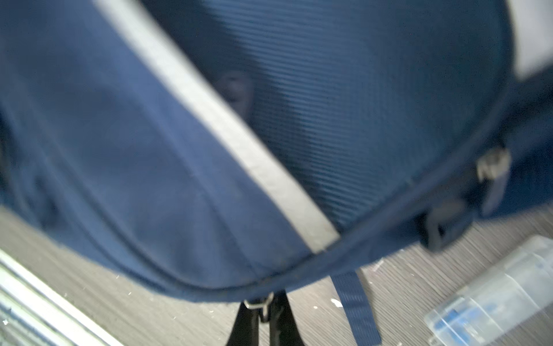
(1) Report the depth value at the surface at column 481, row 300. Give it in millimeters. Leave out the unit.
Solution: 182
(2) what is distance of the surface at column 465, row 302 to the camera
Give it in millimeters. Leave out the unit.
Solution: 184
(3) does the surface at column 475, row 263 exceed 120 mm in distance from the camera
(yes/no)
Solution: Yes.
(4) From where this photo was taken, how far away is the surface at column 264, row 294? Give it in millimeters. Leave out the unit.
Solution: 74
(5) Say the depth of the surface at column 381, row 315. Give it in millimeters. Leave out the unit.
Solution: 195
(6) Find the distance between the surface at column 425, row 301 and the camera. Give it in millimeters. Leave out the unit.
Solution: 190
